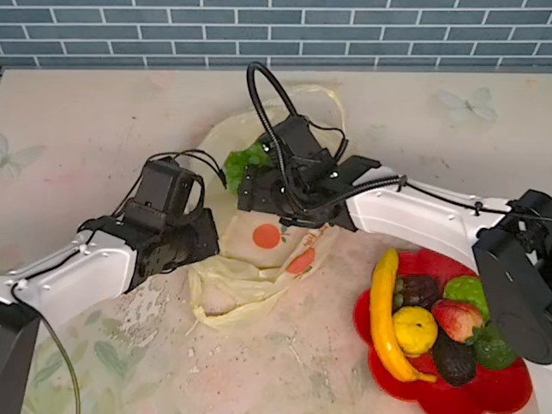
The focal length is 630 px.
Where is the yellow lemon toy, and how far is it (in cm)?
(416, 329), 84.4 cm
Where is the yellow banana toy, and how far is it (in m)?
(382, 285), 0.872 m
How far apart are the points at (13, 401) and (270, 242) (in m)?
0.56
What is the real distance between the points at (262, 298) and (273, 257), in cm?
8.1
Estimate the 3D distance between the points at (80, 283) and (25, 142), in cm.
62.8
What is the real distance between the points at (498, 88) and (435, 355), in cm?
57.6
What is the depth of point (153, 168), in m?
0.73
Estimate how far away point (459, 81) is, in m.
1.23
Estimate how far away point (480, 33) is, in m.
1.21
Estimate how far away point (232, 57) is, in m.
1.25
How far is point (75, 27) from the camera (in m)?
1.19
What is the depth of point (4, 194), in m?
1.07
